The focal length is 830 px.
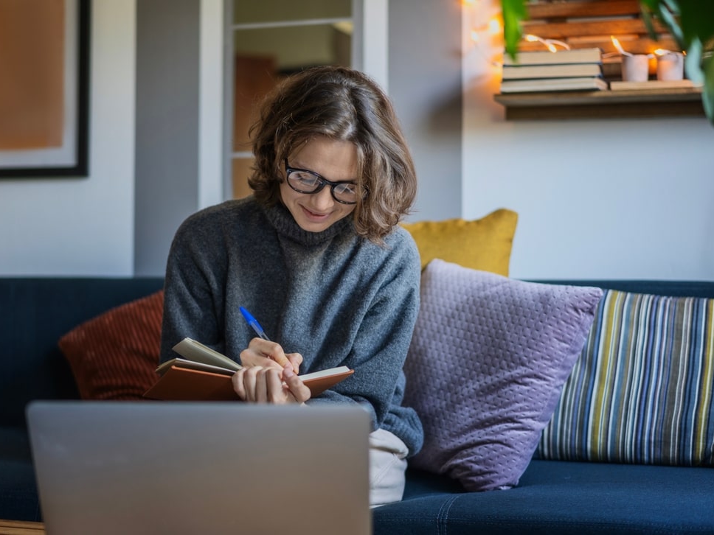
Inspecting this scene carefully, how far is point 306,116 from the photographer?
64.0 inches

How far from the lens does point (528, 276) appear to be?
2465mm

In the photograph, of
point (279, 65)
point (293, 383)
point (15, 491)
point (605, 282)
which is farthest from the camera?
point (279, 65)

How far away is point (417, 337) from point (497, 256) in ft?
1.20

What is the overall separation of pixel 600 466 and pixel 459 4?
141cm

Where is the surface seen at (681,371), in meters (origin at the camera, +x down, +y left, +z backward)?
(0.23, -0.73, -1.85)

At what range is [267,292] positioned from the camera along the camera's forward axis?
177cm

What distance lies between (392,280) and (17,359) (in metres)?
1.27

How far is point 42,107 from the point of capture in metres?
2.79

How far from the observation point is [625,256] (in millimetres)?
2382

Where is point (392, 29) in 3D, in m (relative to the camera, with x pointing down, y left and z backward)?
(-0.73, -0.11, -2.55)

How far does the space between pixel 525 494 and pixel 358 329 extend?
460 millimetres

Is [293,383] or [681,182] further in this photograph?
[681,182]

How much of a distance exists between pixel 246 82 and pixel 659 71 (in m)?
1.37

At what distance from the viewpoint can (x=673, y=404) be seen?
6.02 ft

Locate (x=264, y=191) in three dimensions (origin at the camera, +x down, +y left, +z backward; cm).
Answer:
(-16, 20, -177)

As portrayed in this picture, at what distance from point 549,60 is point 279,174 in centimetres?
95

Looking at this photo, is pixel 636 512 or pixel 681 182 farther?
pixel 681 182

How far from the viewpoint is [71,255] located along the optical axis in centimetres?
280

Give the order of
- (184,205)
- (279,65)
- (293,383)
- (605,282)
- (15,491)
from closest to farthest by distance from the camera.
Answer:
(293,383)
(15,491)
(605,282)
(184,205)
(279,65)

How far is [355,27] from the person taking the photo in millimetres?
2621

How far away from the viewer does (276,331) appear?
174 cm
